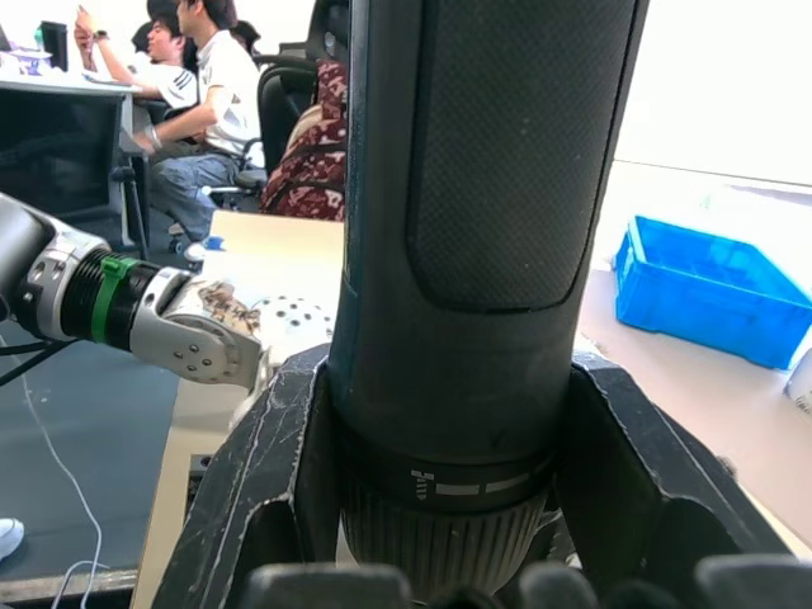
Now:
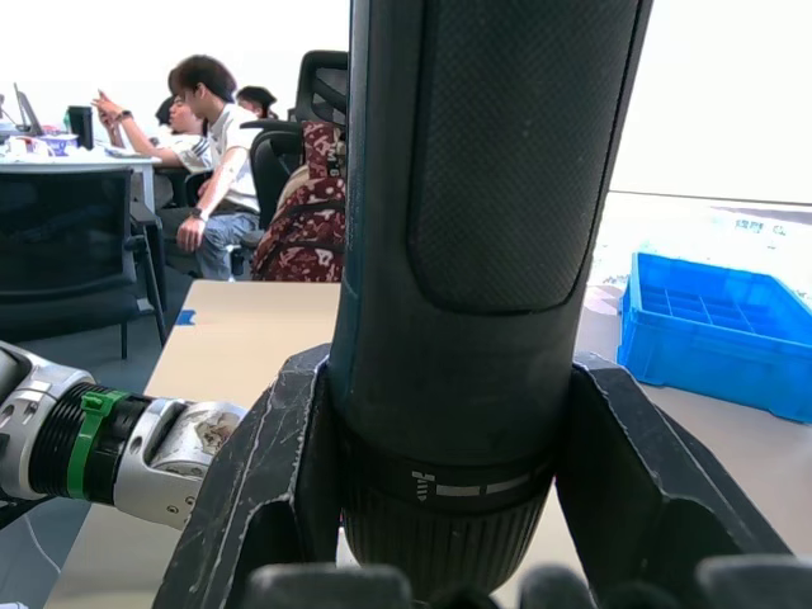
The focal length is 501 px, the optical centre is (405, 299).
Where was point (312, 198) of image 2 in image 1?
[324, 139]
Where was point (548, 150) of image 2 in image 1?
on the gripper
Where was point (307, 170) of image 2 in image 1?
[320, 110]
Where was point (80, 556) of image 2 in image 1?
[176, 441]
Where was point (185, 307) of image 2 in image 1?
[211, 235]
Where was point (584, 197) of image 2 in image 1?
on the gripper
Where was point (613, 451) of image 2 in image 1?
on the gripper
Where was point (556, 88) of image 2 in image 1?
on the gripper
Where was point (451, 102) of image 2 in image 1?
on the gripper
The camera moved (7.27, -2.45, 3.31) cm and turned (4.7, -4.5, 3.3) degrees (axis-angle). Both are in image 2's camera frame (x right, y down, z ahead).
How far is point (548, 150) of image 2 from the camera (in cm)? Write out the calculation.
Match in image 1: it moves with the camera, so can't triangulate
Depth ≈ 5.7 cm
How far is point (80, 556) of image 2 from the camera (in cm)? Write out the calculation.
Match in image 1: (176, 441)
Lens distortion: small
Corrected for the turn = (176, 441) rotated by (-4.7, 4.5, -3.3) degrees = (226, 493)
Disparity in x = 226 − 80 = 146 px
Pixels from centre = 226 − 405 = -179 px
Depth = (focal length × move right − pixels from centre × move ahead) / disparity = (501 × 7.27 − (-179) × 3.31) / 146 = (3642.27 − (-592.49)) / 146 = 4234.76 / 146 = 29.0 cm
